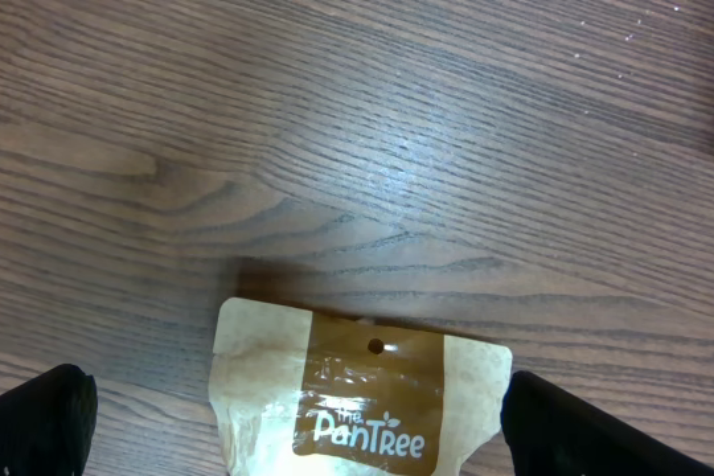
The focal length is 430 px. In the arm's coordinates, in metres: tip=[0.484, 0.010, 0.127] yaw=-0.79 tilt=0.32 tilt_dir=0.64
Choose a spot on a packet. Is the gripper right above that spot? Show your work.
Packet: at (347, 397)
Going straight down, the gripper lands at: (282, 268)
Offset right in the image ≈ 0.029 m
Offset up in the image ≈ -0.052 m
Image right, in the arm's axes = (cos(yaw), sin(yaw)) = (cos(-0.79), sin(-0.79)) = (0.704, -0.710)
Image up, in the arm's axes = (-sin(yaw), cos(yaw)) = (0.710, 0.704)
Move = offset right · image right + offset up · image up = 0.029 · (0.704, -0.710) + (-0.052) · (0.710, 0.704) = (-0.017, -0.057) m
New position = tip + move = (0.484, 0.010) + (-0.017, -0.057) = (0.467, -0.047) m
Distance to move = √((-0.017)² + (-0.057)²) = 0.059 m
Lined up (within 0.02 m)? 0.059 ≥ 0.02, so no
